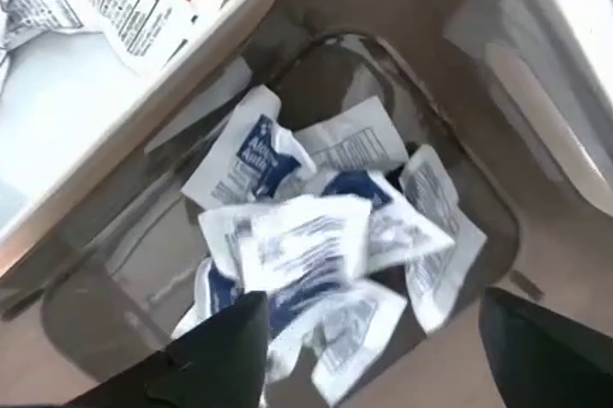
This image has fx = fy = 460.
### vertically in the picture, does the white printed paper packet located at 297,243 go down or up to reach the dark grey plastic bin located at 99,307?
down

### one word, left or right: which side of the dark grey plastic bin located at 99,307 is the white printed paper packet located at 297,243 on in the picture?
right

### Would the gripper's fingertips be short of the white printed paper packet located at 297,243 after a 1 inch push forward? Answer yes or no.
yes

